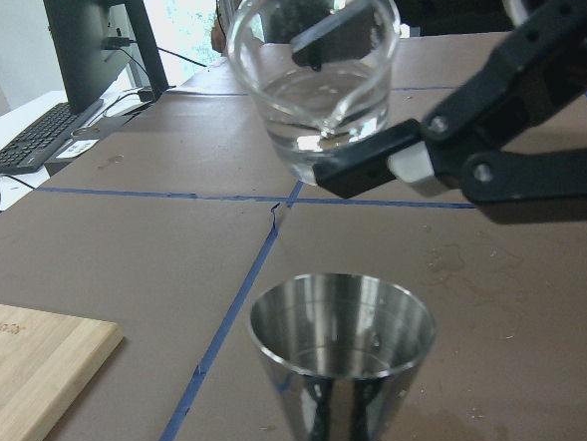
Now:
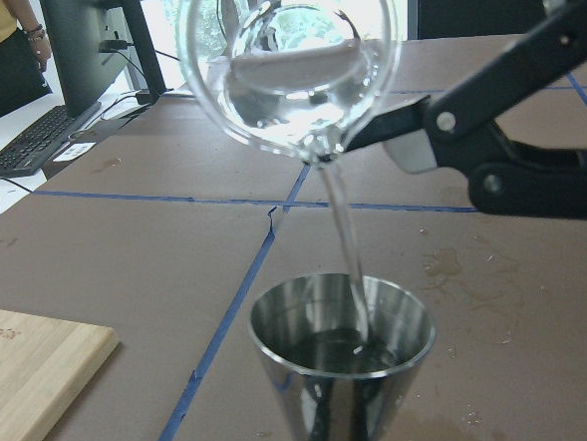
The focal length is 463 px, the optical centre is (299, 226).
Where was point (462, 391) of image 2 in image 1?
[466, 386]
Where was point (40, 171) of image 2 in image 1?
[43, 168]
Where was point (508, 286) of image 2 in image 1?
[512, 282]
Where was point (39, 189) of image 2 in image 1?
[42, 185]
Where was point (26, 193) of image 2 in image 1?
[29, 189]
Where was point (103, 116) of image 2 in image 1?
[105, 113]
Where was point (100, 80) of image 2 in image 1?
[102, 77]
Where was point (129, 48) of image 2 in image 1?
[131, 45]
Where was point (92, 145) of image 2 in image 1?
[95, 142]
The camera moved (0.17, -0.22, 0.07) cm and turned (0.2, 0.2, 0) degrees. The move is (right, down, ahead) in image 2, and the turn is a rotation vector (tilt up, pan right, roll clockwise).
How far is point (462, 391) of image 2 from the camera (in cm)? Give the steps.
In image 1: (466, 386)
Lens distortion: small
Without the rotation = (466, 386) rotated by (-0.2, -0.2, 0) degrees = (464, 388)
Shift in y = 388 - 391 = -3 px, too small to triangulate
Estimated depth ~ 32.8 cm
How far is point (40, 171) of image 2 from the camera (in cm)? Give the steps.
In image 1: (43, 168)
Lens distortion: small
Without the rotation = (43, 168) rotated by (-0.2, -0.2, 0) degrees = (41, 170)
Shift in x = 41 - 40 = 1 px, too small to triangulate
Estimated depth ~ 101.4 cm
